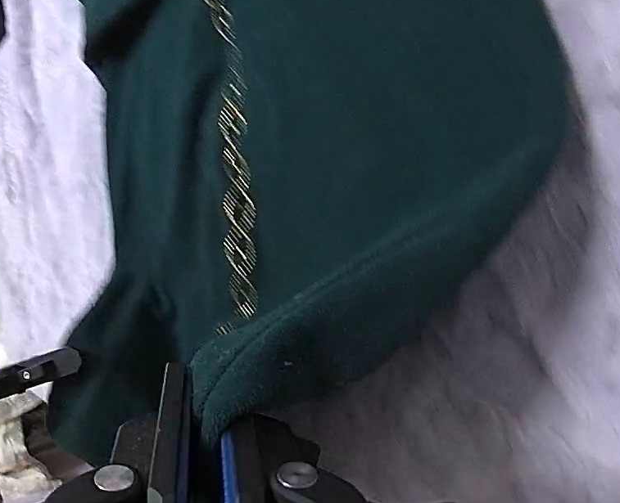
Query: So how far away from us is the spot at pixel (x=365, y=404) in this picture?
Result: 9.4 inches
Query: So how far away from us is the spot at pixel (x=508, y=122) in this picture?
Result: 7.2 inches
Query: So how far away from us is the spot at pixel (x=249, y=469) in this picture?
Result: 3.3 inches
